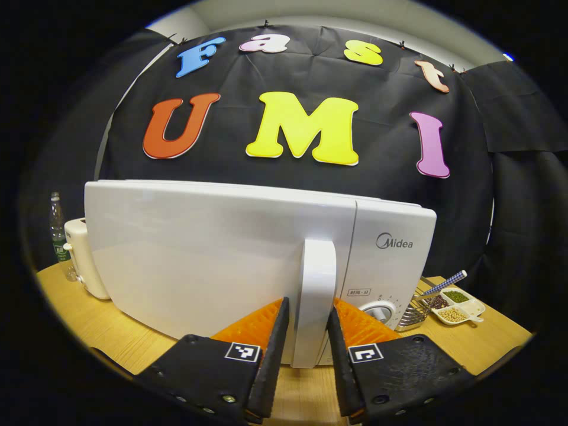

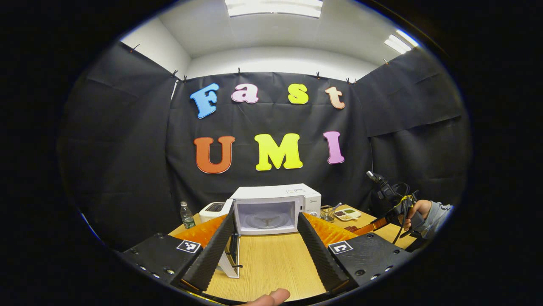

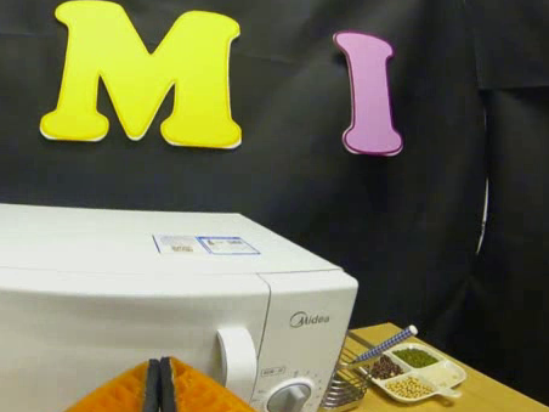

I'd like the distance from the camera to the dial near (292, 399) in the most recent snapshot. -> 25.2 cm
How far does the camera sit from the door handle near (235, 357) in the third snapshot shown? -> 20.4 cm
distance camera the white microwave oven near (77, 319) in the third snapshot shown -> 18.3 cm
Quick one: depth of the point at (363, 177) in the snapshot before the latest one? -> 94.8 cm
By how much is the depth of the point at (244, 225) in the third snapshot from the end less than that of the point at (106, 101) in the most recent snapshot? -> 43.7 cm
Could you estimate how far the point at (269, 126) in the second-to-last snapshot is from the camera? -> 99.8 cm
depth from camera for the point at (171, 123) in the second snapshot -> 83.2 cm
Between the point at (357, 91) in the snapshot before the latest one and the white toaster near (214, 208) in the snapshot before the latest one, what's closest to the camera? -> the white toaster near (214, 208) in the snapshot before the latest one
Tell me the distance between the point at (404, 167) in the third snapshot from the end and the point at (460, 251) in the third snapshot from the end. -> 45.2 cm
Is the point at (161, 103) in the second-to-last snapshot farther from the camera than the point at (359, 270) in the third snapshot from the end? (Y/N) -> Y
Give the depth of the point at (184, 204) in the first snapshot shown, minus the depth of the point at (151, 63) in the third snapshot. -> -46.3 cm
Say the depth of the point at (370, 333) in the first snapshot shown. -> 7.5 cm
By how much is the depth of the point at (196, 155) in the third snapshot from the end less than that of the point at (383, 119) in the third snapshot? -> 24.1 cm
